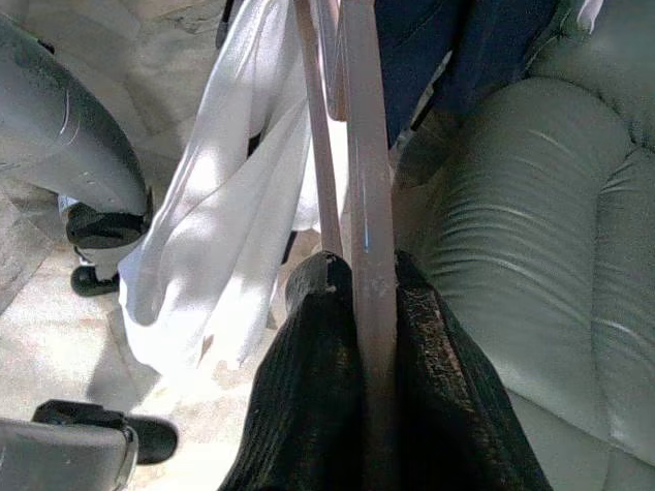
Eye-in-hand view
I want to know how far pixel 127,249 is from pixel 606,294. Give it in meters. 0.630 m
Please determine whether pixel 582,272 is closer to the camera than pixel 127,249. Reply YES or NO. NO
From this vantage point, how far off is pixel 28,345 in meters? 0.675 m
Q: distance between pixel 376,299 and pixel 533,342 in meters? 0.500 m
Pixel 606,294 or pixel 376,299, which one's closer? Pixel 376,299
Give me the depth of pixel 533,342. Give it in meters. 0.492 m
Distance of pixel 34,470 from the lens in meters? 0.295 m
